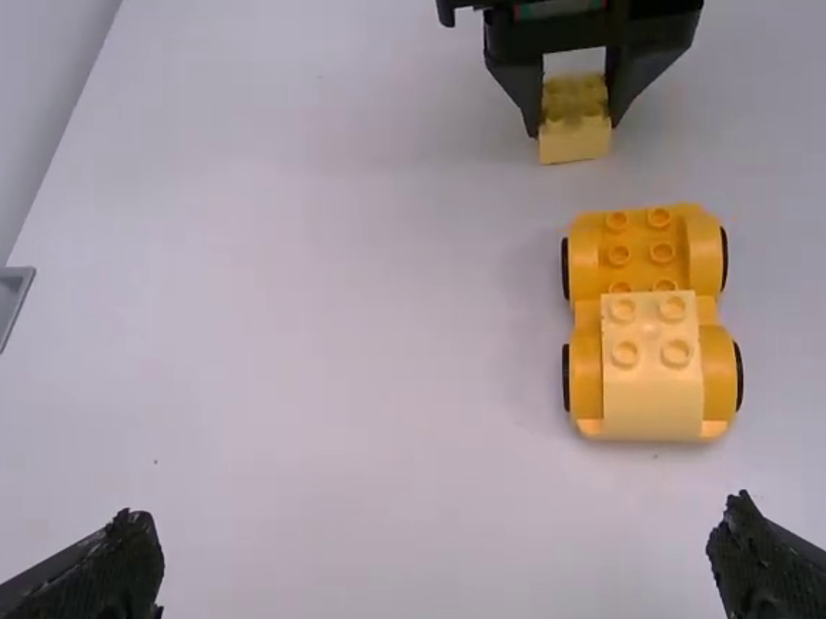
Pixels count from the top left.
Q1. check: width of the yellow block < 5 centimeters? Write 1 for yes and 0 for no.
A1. 1

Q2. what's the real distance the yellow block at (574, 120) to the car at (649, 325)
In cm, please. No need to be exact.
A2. 11 centimeters.

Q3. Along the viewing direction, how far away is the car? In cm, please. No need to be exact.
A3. 19 centimeters.

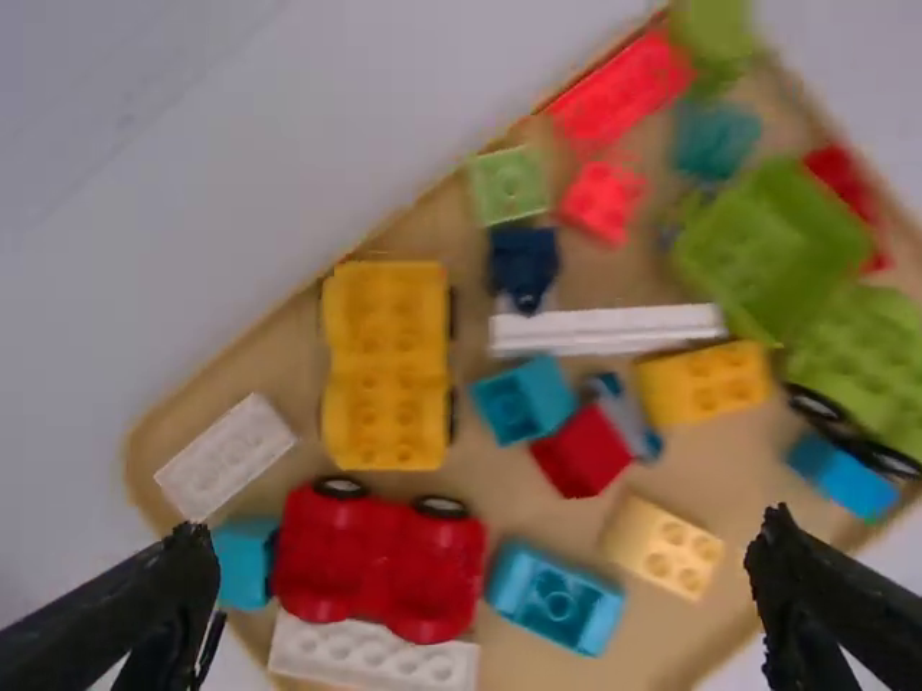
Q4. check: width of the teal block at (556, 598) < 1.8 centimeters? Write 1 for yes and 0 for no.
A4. 0

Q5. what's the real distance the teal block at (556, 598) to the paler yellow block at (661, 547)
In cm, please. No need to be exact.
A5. 6 centimeters.

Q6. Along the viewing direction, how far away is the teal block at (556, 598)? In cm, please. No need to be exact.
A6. 26 centimeters.

